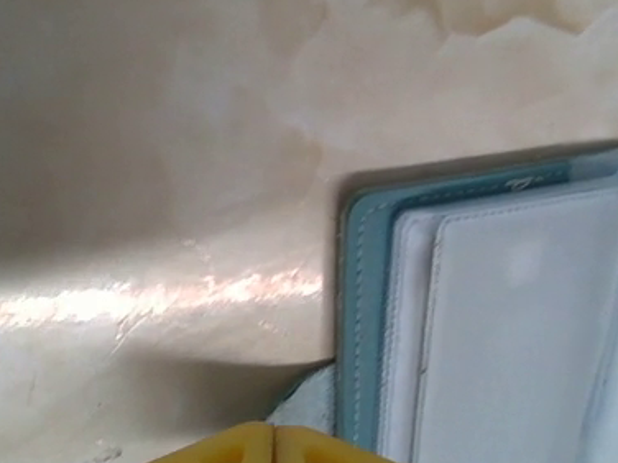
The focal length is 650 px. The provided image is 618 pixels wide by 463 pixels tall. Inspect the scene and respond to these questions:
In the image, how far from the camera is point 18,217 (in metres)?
0.107

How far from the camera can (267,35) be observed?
11.3cm

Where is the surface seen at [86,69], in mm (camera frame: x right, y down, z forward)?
(-36, -26, 102)

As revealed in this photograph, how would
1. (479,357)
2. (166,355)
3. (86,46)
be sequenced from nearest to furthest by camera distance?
(86,46)
(166,355)
(479,357)

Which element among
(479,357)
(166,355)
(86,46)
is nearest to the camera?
(86,46)

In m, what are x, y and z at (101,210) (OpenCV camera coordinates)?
(-0.037, -0.004, 0.112)

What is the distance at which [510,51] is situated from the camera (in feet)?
0.449

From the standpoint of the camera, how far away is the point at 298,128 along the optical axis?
0.403 feet

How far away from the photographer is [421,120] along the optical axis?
134mm

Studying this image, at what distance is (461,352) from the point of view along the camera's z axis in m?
0.150

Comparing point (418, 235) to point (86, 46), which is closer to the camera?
point (86, 46)

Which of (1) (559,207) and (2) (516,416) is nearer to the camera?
(1) (559,207)

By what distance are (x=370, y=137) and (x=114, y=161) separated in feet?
0.166

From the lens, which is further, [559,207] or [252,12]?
[559,207]

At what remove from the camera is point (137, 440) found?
13.4 centimetres

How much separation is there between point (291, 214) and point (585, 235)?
0.070 meters

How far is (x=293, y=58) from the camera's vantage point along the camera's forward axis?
0.384 feet

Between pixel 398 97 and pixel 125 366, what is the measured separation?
7.6 centimetres

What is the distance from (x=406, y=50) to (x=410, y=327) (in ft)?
0.196

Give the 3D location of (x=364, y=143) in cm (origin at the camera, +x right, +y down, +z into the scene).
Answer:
(1.1, -1.8, 13.0)

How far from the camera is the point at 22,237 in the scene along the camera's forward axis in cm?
10.8

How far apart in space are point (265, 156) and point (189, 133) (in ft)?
0.051
